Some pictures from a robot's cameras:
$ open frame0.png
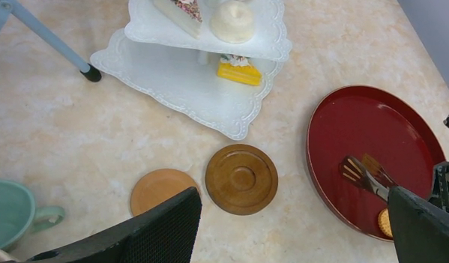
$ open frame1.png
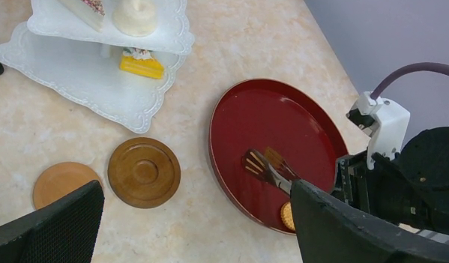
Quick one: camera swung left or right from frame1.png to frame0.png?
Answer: left
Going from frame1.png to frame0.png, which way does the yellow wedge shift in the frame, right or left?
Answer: right
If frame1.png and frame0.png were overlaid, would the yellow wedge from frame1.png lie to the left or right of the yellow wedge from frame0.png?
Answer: left
